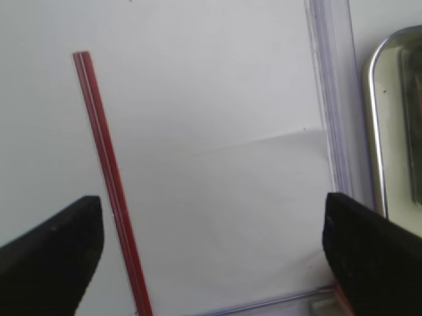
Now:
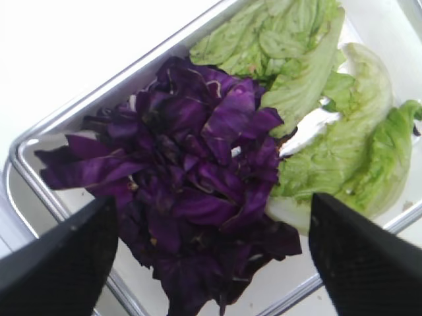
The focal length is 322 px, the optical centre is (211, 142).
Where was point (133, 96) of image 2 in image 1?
out of view
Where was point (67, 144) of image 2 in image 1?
out of view
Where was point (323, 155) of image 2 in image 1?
out of view
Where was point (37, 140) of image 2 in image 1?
out of view
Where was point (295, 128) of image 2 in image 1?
out of view
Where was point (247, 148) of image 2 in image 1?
out of view
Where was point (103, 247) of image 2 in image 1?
on the gripper
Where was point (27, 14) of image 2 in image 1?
out of view
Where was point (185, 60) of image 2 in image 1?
out of view
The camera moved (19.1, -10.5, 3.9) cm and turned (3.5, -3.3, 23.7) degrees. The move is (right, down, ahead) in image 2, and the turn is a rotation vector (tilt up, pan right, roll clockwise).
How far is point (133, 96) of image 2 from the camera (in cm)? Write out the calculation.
Match in image 1: out of view, so can't triangulate
Estimated depth ~ 15.9 cm
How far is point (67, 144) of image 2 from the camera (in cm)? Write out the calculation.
Match in image 1: out of view, so can't triangulate
Estimated depth ~ 17.1 cm
